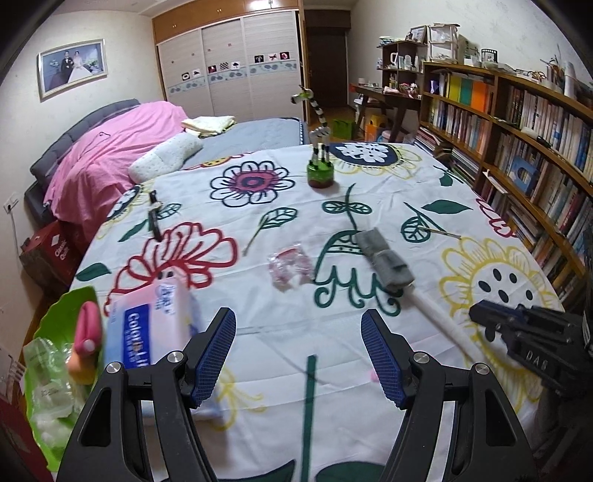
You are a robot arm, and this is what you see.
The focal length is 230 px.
Input: The grey folded cloth — how wide is it in reality? In cm, please.
Output: 3.1 centimetres.
Input: Can you tell me whether the tissue pack or the black clip is closer to the camera?
Output: The tissue pack.
Input: How far does the grey folded cloth lie from the point of view of this shot? In cm, please.
Output: 22.5 centimetres.
Input: depth from camera for the white paper roll
In cm, please.
Output: 18.5 centimetres.
